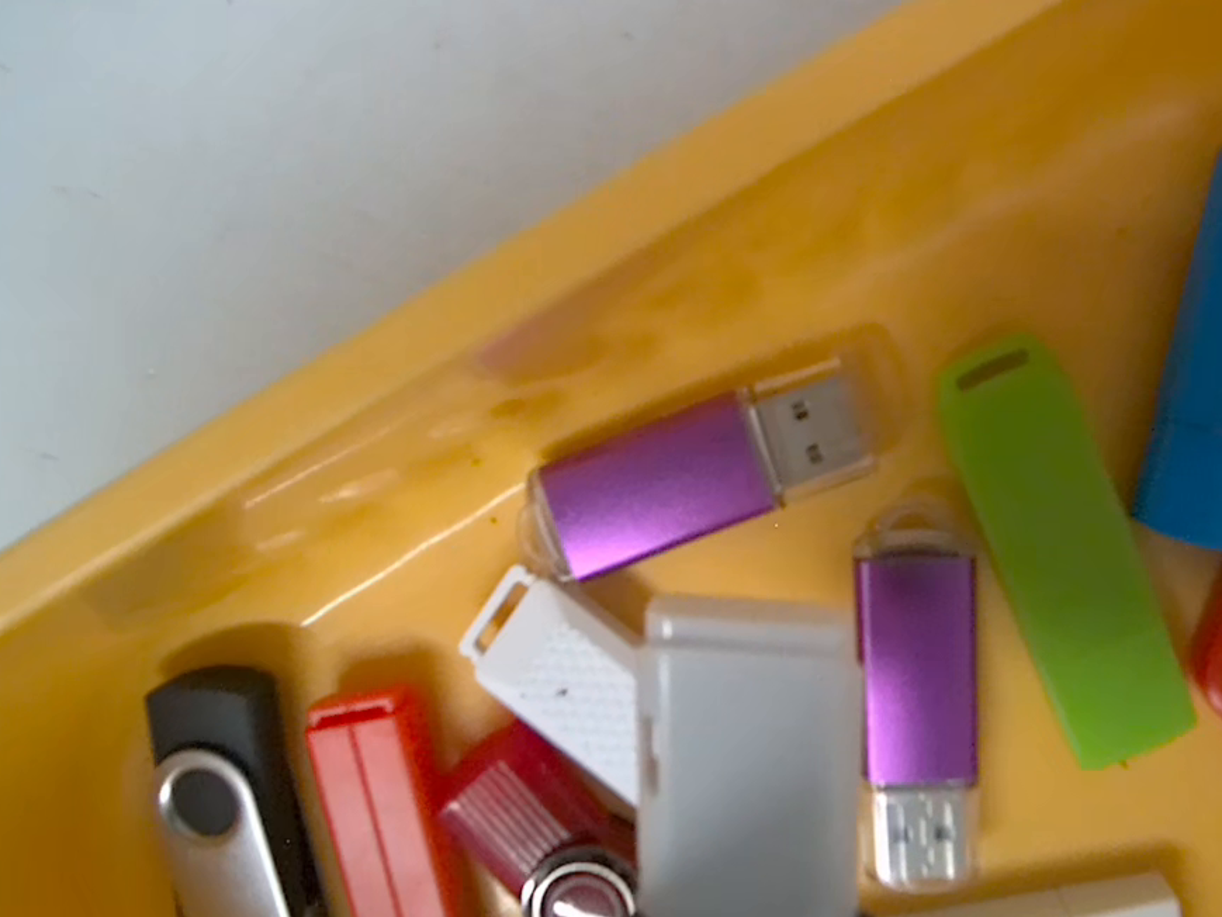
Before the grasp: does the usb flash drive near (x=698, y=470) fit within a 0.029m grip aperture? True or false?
true
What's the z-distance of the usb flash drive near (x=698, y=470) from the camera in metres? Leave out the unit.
0.13
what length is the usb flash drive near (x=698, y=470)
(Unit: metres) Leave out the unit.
0.05
